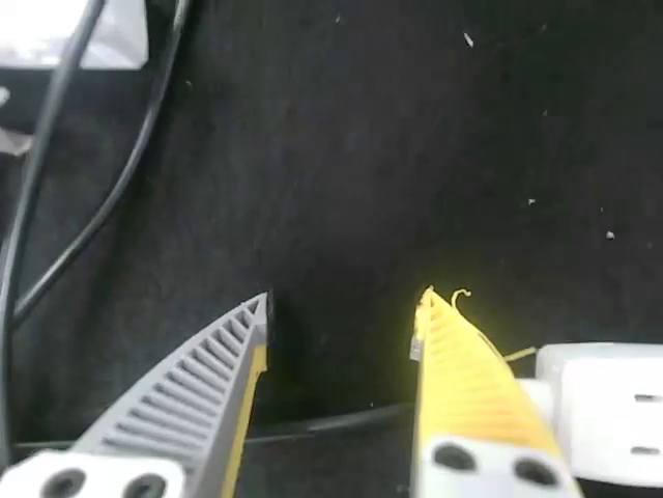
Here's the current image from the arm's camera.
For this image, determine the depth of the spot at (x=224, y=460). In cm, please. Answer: About 8.6 centimeters from the camera.
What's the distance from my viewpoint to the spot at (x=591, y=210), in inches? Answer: Its depth is about 5.1 inches.
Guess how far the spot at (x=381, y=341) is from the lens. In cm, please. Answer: Close to 13.1 centimeters.
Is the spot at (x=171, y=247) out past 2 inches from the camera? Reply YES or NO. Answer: YES.
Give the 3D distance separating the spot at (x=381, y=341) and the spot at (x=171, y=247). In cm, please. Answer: Best guess: 6.4 centimeters.
